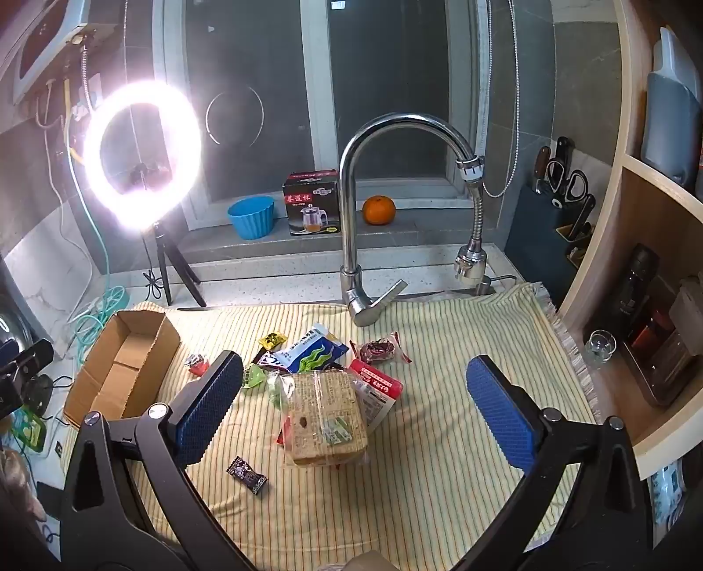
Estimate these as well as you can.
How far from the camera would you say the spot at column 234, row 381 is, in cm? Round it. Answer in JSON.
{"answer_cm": 9}
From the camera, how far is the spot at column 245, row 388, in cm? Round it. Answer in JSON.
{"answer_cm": 34}
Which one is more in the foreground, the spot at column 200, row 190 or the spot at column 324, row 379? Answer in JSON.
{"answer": "spot at column 324, row 379"}
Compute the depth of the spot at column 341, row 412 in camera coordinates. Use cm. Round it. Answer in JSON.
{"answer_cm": 27}
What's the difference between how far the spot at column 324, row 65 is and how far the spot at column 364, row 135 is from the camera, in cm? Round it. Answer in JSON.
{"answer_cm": 15}
